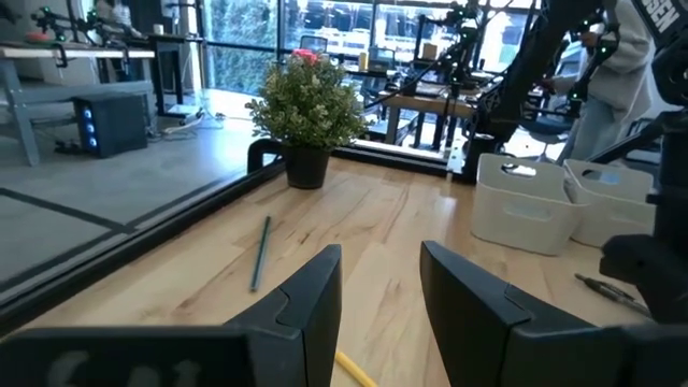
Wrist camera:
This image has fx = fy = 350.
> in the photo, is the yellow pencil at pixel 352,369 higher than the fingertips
no
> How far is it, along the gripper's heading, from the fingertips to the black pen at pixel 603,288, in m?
0.25 m
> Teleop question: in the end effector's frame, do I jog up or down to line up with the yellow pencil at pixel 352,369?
down
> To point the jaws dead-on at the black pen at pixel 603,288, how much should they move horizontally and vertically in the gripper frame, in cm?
right by 29 cm; down by 19 cm
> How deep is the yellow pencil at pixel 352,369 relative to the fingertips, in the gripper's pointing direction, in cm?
12 cm
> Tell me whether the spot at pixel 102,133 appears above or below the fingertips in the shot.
above
